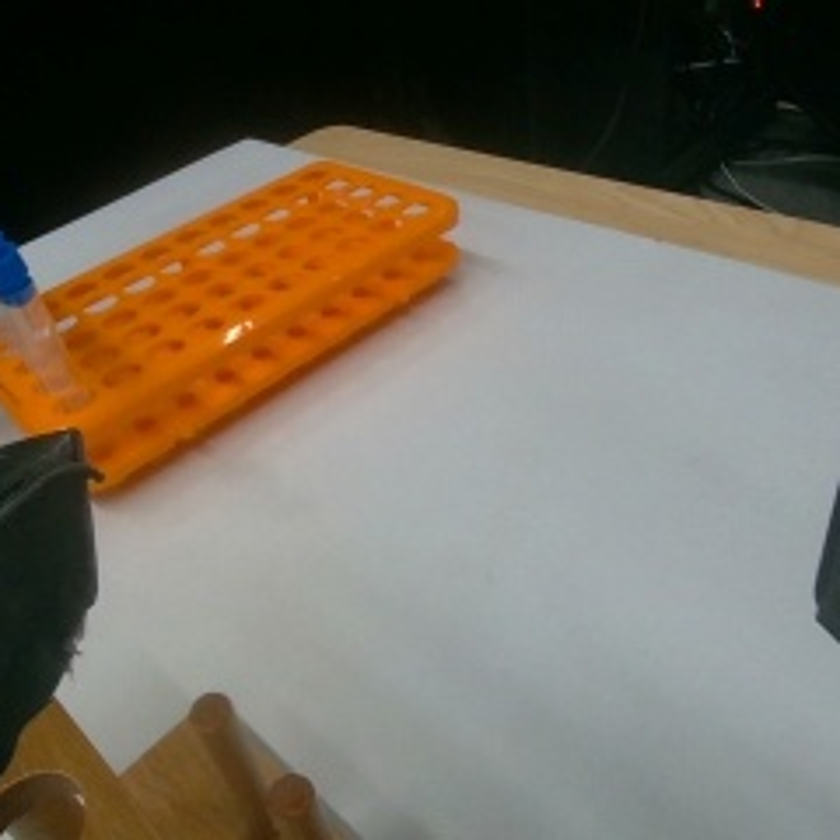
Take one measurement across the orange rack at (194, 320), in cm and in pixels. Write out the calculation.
Actual span ≈ 24.1 cm
Edge pixels: (14, 422), (446, 197)
Apparent span = √((446 − 14)² + (422 − 197)²) = 487 px
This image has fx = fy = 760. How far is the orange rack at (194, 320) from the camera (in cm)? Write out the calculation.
Distance from the camera = focal length × actual span / apparent span = 760 × 24.1 / 487 = 37.6 cm
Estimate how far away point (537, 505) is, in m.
0.297
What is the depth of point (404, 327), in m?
0.408
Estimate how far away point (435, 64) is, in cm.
160.7
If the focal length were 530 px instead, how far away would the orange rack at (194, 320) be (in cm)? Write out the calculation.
Distance from the camera = focal length × actual span / apparent span = 530 × 24.1 / 487 = 26.2 cm
